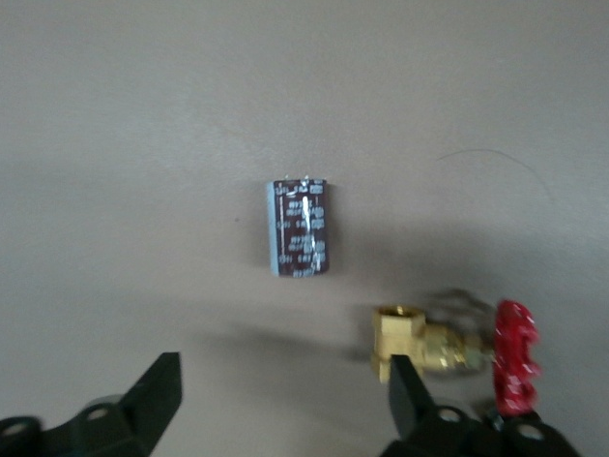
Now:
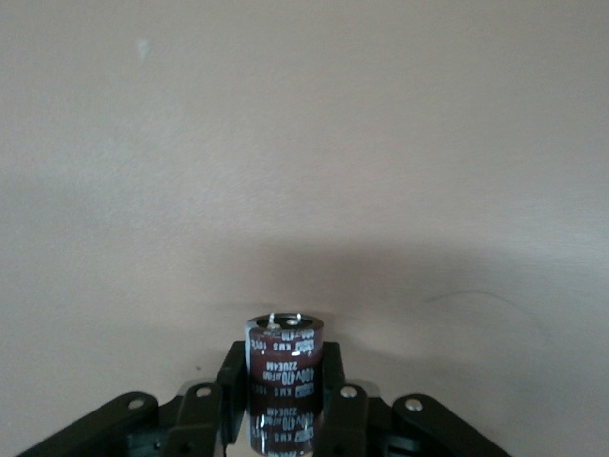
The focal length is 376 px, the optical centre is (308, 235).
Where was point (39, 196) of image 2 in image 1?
[95, 67]
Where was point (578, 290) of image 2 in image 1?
[586, 149]
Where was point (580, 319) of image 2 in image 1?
[586, 176]
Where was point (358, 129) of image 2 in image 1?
out of view
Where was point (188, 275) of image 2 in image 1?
[228, 137]
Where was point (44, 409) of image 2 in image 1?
[108, 256]
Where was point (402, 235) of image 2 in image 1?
[423, 98]
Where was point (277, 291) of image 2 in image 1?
[309, 151]
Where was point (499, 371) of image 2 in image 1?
[508, 223]
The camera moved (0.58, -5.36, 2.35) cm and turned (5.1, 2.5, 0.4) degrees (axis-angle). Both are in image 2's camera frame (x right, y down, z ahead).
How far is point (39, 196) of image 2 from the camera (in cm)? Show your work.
Match in image 1: (95, 67)
Lens distortion: small
With the camera's turn undone = (95, 67) rotated by (-5.1, -2.5, -0.4) degrees = (80, 104)
Shift in y = 104 - 196 = -92 px
Pixels from centre = 104 - 235 = -131 px
Depth = (focal length × move down - pixels from centre × move ahead) / shift = (376 × (-5.36) - (-131) × 2.35) / (-92) = (-2015.36 - (-307.85)) / (-92) = -1707.51 / (-92) = 18.6 cm
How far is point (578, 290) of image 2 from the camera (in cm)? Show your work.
Match in image 1: (586, 149)
Lens distortion: small
With the camera's turn undone = (586, 149) rotated by (-5.1, -2.5, -0.4) degrees = (557, 184)
Shift in y = 184 - 290 = -106 px
Pixels from centre = 184 - 235 = -51 px
Depth = (focal length × move down - pixels from centre × move ahead) / shift = (376 × (-5.36) - (-51) × 2.35) / (-106) = (-2015.36 - (-119.85)) / (-106) = -1895.51 / (-106) = 17.9 cm
